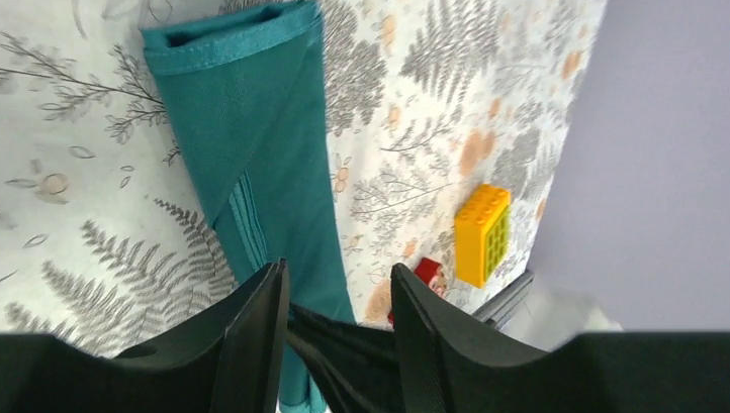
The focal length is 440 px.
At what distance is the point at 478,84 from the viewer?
0.40 m

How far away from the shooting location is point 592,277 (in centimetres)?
79.6

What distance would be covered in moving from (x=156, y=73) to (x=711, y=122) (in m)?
0.77

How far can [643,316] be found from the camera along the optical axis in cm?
76.0

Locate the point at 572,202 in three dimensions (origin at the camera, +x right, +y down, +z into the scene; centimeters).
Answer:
(36.9, -0.7, 79.0)

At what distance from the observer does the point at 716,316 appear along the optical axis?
2.288ft

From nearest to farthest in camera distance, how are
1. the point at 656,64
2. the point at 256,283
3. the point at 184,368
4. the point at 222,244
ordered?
the point at 184,368
the point at 256,283
the point at 222,244
the point at 656,64

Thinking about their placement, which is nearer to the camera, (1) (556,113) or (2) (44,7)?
(2) (44,7)

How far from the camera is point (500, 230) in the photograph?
47.9 cm

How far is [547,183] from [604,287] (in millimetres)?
233

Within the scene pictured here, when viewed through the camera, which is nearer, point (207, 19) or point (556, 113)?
point (207, 19)

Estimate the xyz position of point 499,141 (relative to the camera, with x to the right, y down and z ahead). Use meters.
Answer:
(0.148, -0.071, 0.488)

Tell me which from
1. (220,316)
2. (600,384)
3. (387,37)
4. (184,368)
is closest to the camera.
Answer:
(600,384)

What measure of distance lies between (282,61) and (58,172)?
0.312 ft

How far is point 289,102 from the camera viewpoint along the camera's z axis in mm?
198

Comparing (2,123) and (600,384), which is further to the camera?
(2,123)

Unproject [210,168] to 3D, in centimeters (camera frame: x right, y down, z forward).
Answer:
(-6.5, -1.6, 17.9)

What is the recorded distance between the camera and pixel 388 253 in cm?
36.2

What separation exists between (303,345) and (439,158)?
21.2 cm

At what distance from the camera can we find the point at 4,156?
133mm

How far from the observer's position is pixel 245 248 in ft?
0.68

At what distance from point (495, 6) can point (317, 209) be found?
25.8 cm

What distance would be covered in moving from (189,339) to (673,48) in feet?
2.65
